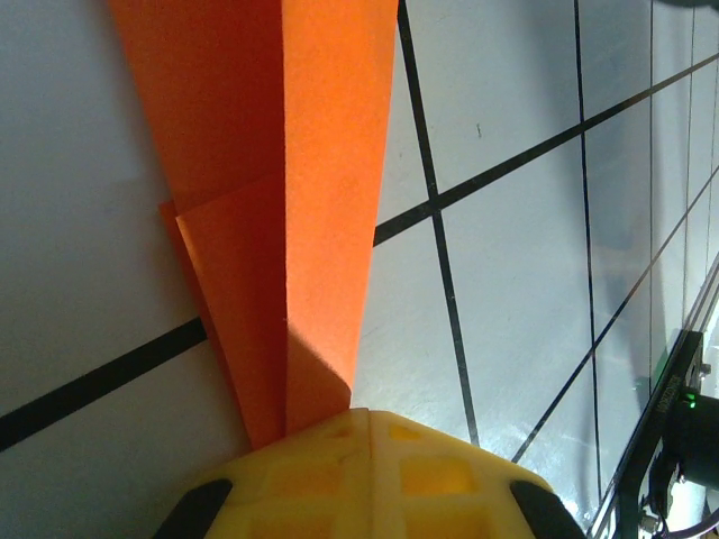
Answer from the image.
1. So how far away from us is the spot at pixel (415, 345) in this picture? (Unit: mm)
110 mm
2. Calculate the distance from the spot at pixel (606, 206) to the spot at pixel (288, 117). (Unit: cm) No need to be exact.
18 cm
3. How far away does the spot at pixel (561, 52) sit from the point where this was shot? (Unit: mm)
152 mm
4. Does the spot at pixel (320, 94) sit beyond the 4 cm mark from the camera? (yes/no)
yes
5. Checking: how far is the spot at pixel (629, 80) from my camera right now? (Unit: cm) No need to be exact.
21 cm
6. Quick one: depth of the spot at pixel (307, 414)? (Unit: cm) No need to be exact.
8 cm
